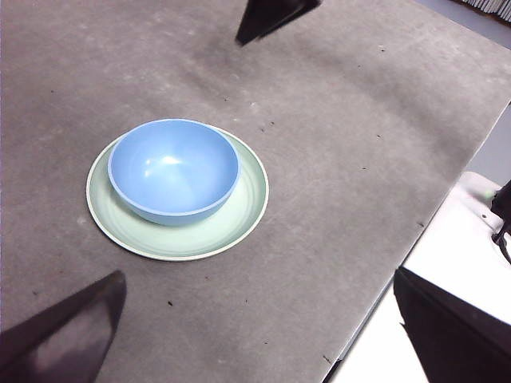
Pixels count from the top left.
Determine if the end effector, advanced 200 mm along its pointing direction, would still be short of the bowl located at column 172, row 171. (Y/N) Y
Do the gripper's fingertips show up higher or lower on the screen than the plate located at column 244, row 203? lower
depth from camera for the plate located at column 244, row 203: about 431 mm
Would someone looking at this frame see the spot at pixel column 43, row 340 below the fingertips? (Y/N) Y
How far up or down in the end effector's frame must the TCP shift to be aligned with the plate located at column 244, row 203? 92 mm down
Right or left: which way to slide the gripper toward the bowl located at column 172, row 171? left
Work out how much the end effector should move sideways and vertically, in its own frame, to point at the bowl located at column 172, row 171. 109 mm left, then 60 mm down
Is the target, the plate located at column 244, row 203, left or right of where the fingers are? left
